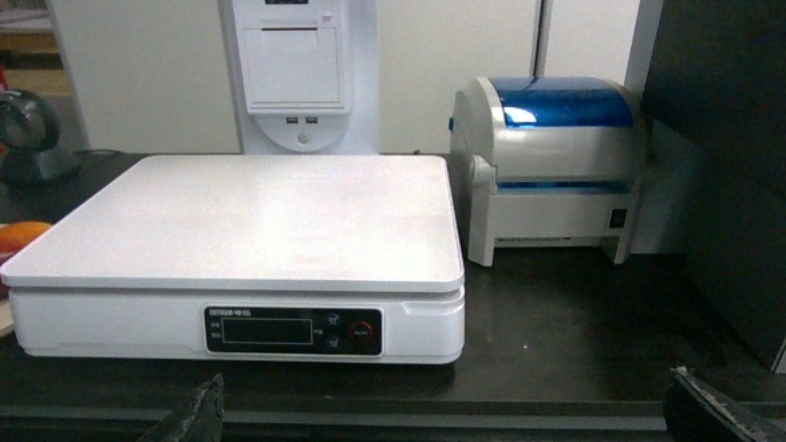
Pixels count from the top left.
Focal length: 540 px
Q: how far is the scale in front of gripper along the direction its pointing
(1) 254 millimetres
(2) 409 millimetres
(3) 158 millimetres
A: 1
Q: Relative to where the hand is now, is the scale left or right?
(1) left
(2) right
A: 1
